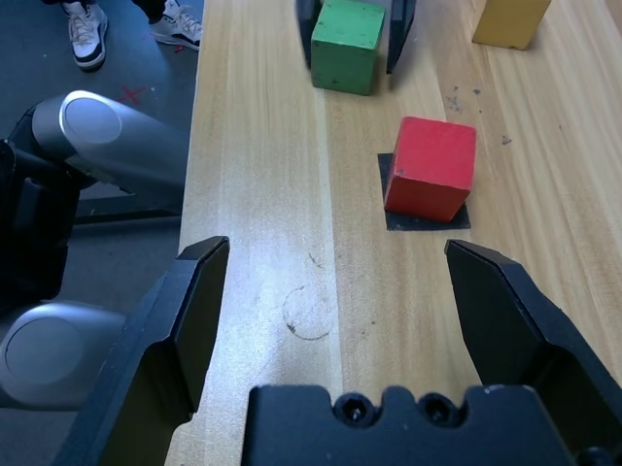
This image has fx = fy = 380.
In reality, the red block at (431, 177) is 4 cm wide.
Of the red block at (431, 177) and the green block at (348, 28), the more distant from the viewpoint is the green block.
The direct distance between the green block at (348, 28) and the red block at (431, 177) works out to 12 cm.
